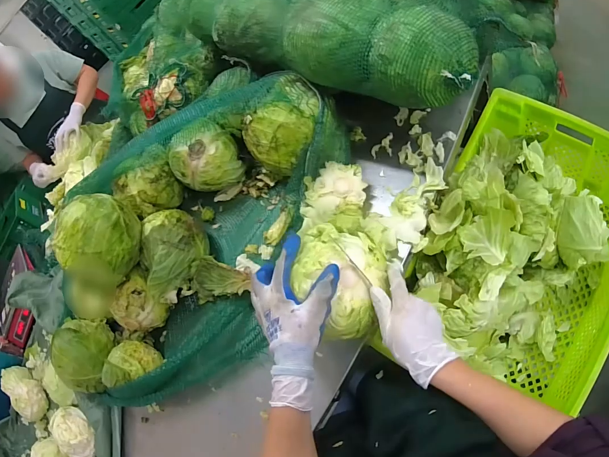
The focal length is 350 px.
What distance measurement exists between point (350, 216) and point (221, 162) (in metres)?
0.284

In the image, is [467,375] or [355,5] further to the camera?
[355,5]

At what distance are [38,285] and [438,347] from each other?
3.644ft

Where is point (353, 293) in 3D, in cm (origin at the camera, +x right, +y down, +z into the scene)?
(5.9, 7.9, 41.6)

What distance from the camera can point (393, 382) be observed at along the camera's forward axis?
1.762ft

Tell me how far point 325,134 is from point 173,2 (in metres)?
0.769

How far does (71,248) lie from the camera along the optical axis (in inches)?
18.80

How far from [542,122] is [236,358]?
0.785 metres

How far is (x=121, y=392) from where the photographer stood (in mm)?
538

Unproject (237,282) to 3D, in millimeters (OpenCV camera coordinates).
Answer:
(-117, 92, 591)

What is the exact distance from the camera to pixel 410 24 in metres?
0.372

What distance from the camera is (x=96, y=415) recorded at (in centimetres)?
60.1

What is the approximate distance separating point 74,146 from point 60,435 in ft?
2.864

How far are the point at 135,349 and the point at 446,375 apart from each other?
530 mm

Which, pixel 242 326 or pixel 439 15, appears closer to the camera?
pixel 439 15

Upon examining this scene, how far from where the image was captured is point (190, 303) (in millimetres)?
649

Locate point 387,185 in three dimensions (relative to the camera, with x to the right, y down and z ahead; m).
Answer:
(0.143, -0.075, 0.586)

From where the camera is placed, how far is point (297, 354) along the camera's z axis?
14.68 inches

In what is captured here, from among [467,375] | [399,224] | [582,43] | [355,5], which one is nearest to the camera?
[467,375]

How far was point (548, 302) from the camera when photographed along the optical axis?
598 mm

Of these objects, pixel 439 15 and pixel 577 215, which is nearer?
pixel 439 15

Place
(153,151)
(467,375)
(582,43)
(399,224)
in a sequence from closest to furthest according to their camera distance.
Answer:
(467,375), (399,224), (153,151), (582,43)

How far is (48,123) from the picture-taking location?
3.321ft
